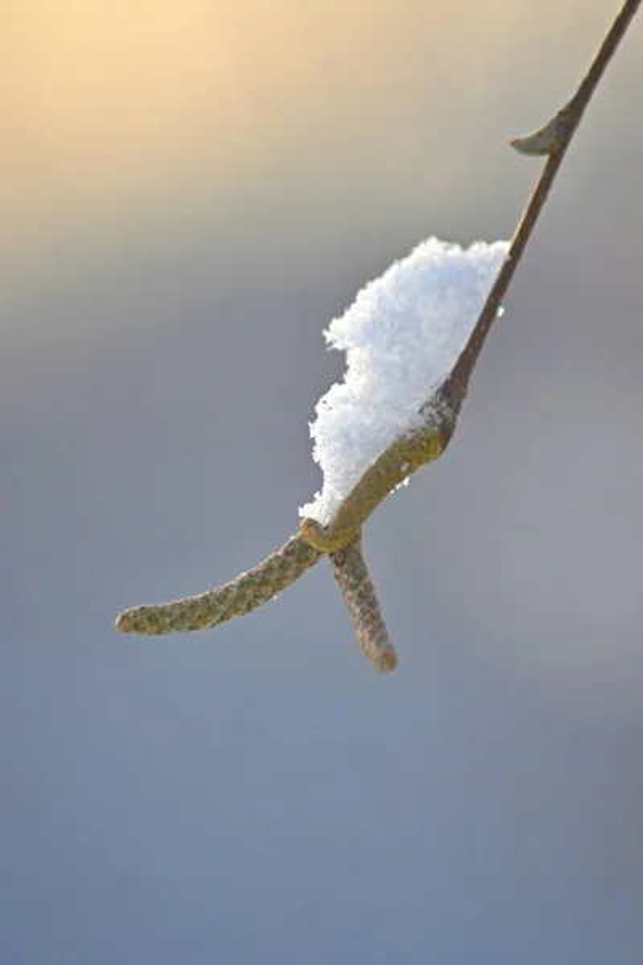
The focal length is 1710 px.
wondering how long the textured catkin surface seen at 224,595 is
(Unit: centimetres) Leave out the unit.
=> 2.4
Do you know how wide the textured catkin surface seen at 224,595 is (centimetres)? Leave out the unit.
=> 0.4
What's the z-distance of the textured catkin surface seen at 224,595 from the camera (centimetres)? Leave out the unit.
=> 19.6
